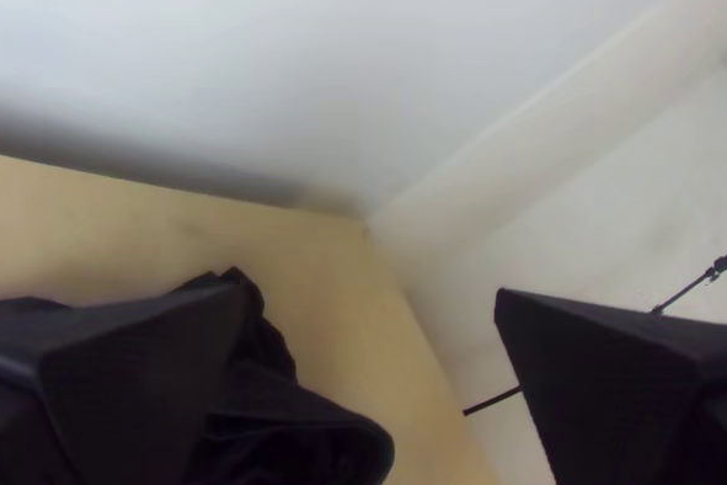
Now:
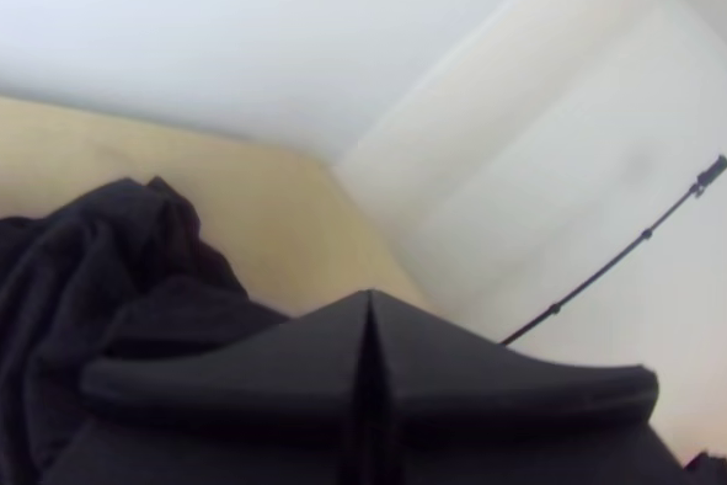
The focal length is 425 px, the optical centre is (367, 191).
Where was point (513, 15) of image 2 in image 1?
[558, 97]
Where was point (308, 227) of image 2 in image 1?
[347, 298]
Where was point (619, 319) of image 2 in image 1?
hidden
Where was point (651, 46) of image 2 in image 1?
[688, 124]
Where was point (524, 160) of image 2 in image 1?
[550, 222]
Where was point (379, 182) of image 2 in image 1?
[409, 232]
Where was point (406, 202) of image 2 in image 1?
[432, 249]
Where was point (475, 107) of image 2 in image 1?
[510, 173]
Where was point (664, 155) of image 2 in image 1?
[685, 234]
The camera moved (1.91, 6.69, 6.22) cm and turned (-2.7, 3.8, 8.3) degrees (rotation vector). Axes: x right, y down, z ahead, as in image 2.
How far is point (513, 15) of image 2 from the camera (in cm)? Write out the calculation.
Same point in image 1: (558, 97)
Lens distortion: too large to triangulate
Depth by eye ≈ 78.1 cm
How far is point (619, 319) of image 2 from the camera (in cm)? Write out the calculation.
Same point in image 1: hidden, so can't triangulate
Depth by eye ≈ 138.8 cm
